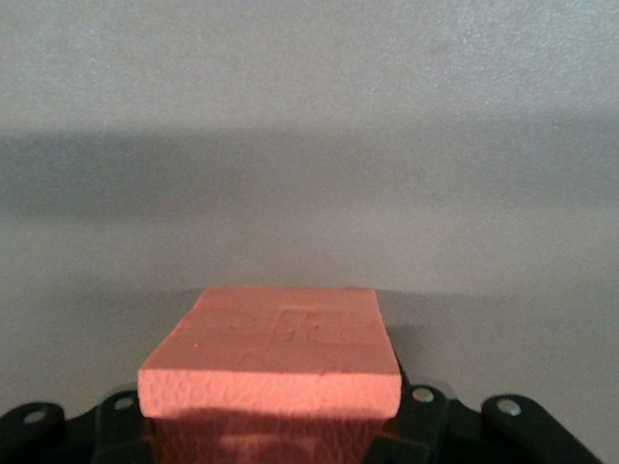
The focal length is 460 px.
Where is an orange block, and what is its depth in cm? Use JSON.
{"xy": [271, 375], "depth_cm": 10.0}
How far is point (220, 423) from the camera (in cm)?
10.2
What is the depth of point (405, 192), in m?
0.154
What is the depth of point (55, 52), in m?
0.149
